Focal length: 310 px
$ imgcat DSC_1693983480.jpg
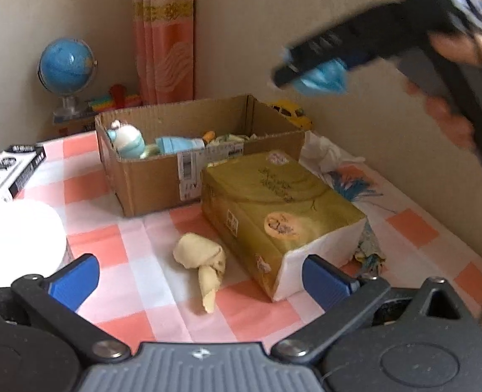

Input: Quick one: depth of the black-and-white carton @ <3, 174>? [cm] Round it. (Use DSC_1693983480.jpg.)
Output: 32
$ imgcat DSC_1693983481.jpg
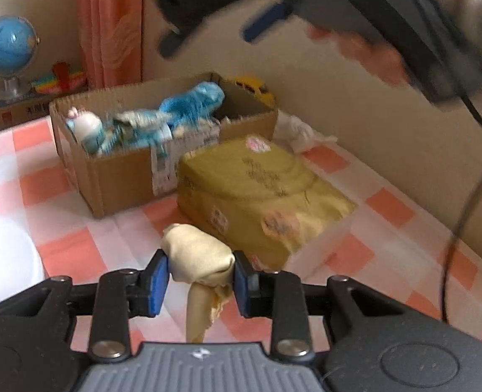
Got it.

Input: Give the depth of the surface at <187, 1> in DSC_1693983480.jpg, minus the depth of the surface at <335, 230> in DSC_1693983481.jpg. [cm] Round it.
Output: 54
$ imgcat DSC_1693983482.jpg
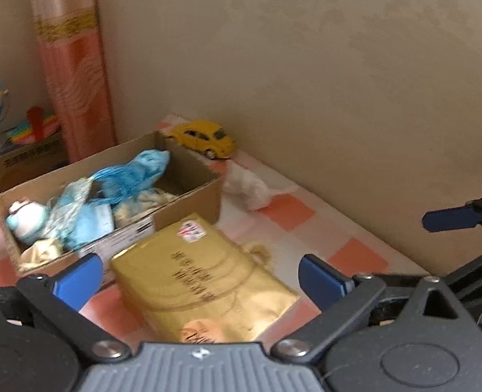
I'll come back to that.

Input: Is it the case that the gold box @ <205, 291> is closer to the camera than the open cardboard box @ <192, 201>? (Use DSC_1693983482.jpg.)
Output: Yes
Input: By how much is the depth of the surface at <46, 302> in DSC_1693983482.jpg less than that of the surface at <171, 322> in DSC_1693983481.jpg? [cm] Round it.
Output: 14
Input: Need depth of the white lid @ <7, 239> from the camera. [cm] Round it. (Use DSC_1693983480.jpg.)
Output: 18
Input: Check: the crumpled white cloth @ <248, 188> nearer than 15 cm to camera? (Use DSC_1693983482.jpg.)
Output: No
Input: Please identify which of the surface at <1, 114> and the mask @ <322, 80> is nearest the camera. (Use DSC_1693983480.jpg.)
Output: mask @ <322, 80>
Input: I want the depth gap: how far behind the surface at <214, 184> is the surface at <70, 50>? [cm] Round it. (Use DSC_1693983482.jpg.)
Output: 33
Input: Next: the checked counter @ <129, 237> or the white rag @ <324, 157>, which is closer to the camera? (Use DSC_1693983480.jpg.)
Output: checked counter
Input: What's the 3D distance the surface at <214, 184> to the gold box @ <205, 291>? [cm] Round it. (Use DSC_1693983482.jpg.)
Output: 13
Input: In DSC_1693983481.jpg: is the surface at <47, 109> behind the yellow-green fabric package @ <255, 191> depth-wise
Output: Yes
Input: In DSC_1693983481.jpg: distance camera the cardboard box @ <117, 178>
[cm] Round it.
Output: 25
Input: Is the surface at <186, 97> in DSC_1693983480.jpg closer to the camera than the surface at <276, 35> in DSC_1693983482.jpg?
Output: No
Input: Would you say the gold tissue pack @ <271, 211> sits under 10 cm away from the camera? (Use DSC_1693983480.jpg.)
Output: No
